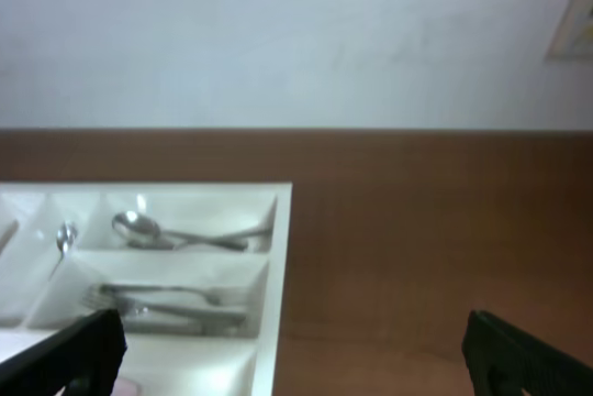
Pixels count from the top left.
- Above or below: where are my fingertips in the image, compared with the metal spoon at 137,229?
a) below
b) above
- a
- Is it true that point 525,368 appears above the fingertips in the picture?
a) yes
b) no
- b
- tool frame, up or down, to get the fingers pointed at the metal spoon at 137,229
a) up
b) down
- b
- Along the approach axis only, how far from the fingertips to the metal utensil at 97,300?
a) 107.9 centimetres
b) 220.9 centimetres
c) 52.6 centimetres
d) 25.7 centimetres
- d
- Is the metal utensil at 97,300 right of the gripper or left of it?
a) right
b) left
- b
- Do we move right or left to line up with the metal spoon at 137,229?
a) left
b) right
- a
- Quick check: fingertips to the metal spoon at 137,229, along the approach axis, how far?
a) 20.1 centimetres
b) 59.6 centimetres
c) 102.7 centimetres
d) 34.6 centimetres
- d
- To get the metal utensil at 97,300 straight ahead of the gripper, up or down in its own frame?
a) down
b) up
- a
